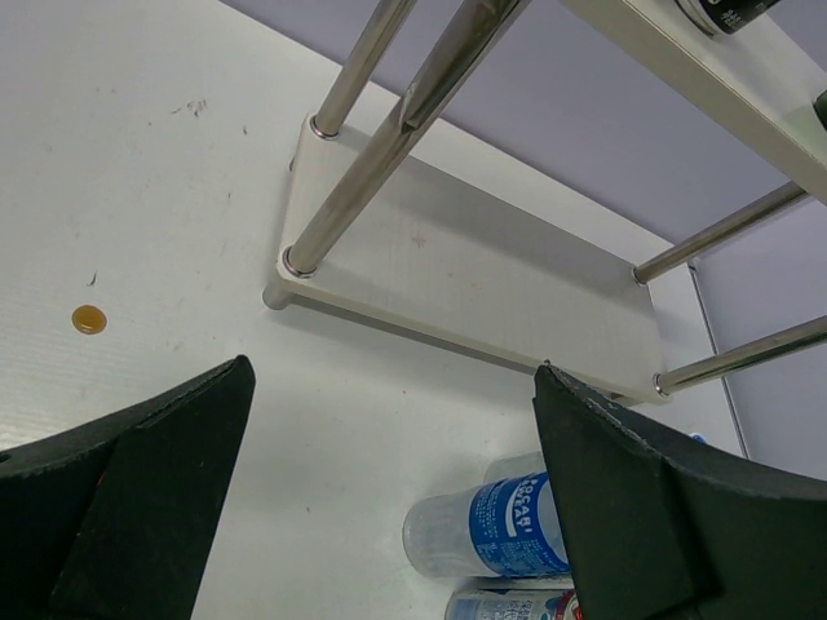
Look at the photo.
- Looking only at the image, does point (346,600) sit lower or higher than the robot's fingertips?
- lower
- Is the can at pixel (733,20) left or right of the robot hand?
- right
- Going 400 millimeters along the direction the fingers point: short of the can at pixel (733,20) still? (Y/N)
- N
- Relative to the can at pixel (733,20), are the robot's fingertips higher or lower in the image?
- lower
